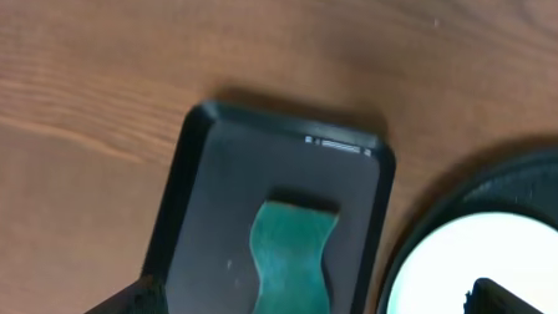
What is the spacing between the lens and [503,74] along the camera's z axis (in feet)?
1.225

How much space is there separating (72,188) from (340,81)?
28.1 cm

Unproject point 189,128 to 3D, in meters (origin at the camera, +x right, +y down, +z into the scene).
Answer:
(-0.081, -0.026, 0.381)

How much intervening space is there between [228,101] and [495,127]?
25.9 centimetres

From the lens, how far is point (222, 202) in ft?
1.275

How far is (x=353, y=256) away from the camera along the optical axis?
36.5 cm

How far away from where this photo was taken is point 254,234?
352 mm

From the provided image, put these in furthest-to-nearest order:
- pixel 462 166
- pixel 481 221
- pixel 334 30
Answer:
pixel 334 30
pixel 462 166
pixel 481 221

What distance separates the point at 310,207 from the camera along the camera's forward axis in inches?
14.82

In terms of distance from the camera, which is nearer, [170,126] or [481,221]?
[481,221]

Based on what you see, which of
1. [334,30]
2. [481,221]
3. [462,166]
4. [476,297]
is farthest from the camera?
[334,30]

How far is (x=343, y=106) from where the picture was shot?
0.390m

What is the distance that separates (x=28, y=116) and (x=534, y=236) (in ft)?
1.632

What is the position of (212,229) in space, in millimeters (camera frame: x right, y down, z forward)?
(-61, 68, 386)

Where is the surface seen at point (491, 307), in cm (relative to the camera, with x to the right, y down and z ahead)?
(4.4, 3.1, 7.9)

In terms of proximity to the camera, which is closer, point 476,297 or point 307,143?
point 476,297

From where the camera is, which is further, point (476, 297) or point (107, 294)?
point (107, 294)

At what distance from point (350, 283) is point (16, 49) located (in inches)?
16.35

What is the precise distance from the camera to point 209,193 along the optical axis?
1.285 ft

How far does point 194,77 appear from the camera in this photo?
0.414 meters

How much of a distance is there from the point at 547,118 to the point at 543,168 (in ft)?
0.163

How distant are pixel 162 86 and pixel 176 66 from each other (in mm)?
24

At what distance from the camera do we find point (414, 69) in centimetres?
38.6
